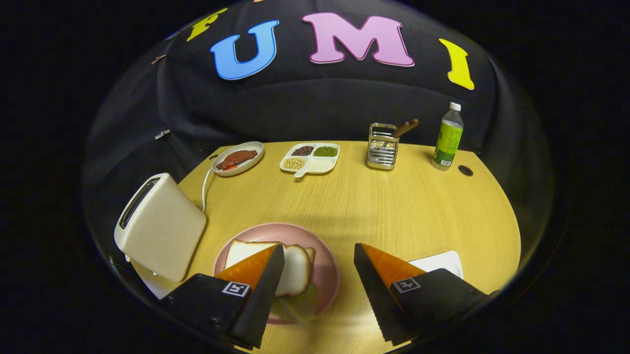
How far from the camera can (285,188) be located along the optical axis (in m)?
0.385

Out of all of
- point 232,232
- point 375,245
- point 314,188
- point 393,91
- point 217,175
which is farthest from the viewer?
point 217,175

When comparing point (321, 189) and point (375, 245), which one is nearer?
point (375, 245)

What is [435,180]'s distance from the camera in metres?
0.318

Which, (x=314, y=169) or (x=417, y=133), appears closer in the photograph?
(x=314, y=169)

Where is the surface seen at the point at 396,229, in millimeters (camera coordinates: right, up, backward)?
(133, -93, -247)

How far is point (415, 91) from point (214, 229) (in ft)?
2.415

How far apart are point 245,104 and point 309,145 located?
13.80 inches

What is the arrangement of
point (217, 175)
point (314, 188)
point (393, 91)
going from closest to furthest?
1. point (314, 188)
2. point (393, 91)
3. point (217, 175)

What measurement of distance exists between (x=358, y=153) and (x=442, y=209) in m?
0.296

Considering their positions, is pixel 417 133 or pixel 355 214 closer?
pixel 355 214

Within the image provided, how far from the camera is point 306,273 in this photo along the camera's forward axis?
0.183 metres

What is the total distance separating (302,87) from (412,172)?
463 millimetres

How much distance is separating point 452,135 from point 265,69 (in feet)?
2.057

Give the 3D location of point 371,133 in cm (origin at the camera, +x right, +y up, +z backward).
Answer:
(12.8, 14.3, -37.0)

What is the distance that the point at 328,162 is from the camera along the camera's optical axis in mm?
426

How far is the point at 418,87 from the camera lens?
0.365 meters

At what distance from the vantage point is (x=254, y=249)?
0.224 meters

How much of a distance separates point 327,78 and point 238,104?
38.3 centimetres

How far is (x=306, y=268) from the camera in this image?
7.43 inches

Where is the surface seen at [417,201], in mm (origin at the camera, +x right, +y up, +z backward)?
(200, -42, -285)

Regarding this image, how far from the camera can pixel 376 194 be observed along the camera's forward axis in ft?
1.053

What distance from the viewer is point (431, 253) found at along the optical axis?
192 mm
